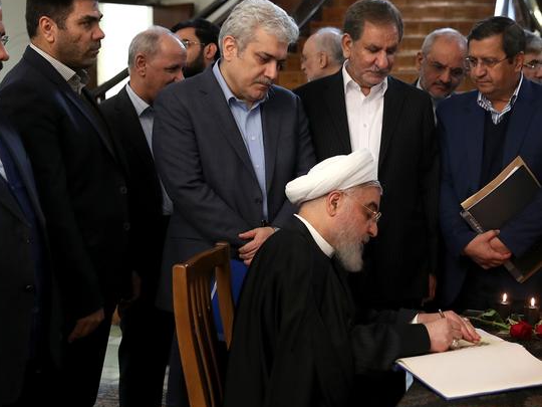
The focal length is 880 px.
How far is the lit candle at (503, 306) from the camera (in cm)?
267.2
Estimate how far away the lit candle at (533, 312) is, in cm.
258.6
